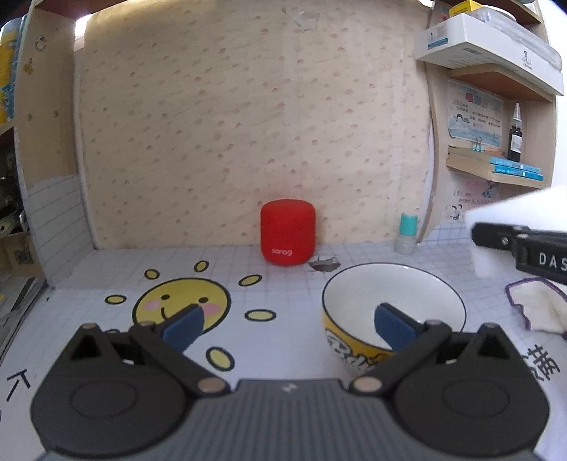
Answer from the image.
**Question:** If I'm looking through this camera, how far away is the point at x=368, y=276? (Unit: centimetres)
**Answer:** 23 cm

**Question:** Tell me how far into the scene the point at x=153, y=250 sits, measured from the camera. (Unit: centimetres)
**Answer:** 40 cm

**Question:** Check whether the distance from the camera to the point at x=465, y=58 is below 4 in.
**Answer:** no

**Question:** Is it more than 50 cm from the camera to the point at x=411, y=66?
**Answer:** no

